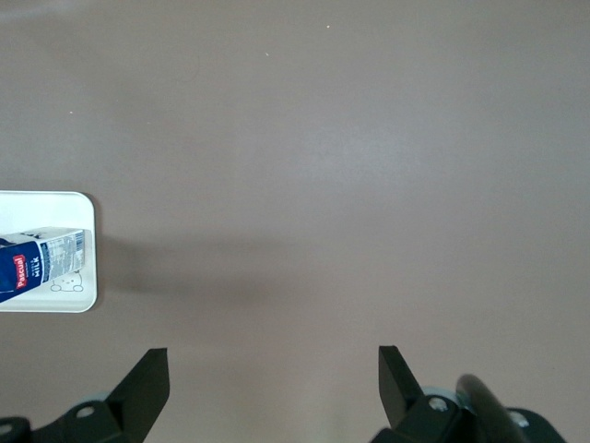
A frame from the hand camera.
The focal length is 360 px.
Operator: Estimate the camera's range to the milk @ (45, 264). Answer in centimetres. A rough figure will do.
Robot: 54 centimetres
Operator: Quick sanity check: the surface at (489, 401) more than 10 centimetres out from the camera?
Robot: yes
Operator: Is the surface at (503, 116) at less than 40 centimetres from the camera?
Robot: no
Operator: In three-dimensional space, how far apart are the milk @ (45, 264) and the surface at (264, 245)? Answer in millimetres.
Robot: 343 millimetres
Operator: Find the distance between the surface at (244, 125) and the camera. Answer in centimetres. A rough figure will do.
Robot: 63 centimetres
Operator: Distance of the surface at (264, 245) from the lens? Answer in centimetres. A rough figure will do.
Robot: 65 centimetres
